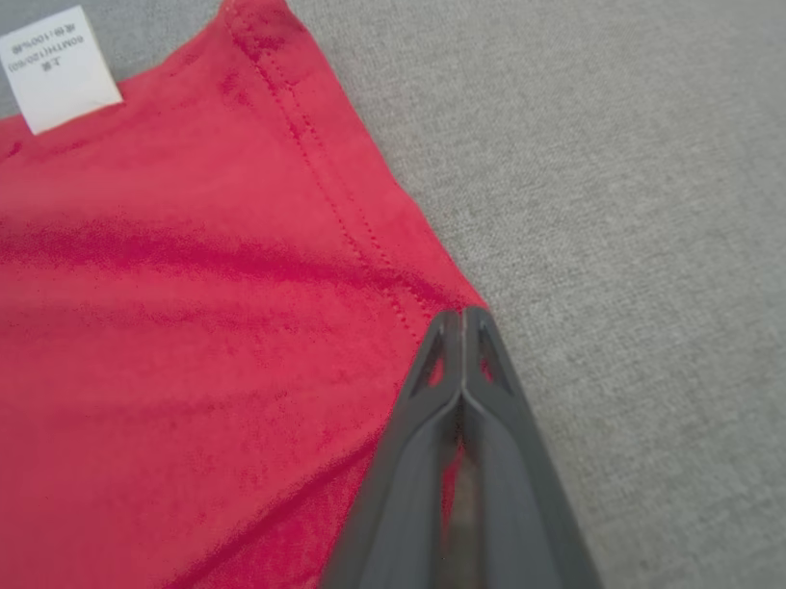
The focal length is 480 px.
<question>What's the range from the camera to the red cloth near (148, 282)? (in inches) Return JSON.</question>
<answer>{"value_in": 4.3}</answer>
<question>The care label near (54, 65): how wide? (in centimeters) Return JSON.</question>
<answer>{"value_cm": 2.6}</answer>
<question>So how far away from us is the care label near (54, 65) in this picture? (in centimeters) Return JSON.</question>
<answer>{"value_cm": 13.3}</answer>
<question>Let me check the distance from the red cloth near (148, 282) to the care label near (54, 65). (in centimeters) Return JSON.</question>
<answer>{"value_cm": 8.0}</answer>
